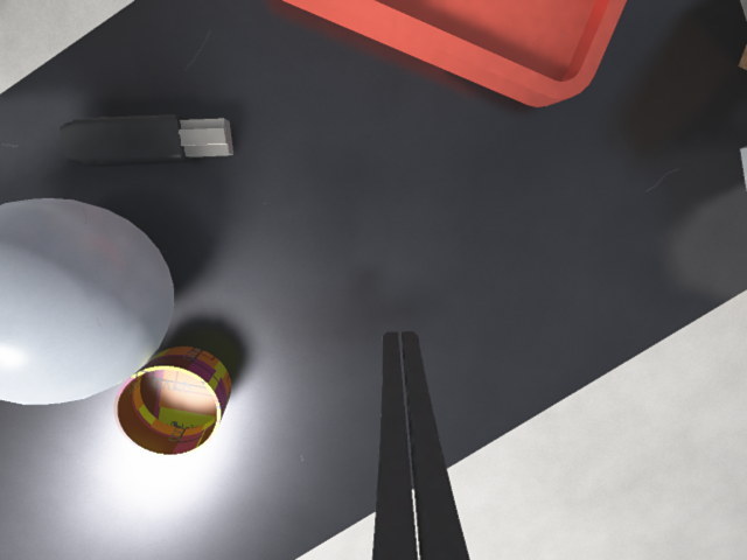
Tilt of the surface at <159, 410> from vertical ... 89°
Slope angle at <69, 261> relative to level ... 50°
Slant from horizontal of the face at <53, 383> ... 36°
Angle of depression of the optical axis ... 75°
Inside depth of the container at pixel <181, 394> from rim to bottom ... 1.6 cm
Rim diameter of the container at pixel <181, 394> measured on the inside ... 3.5 cm
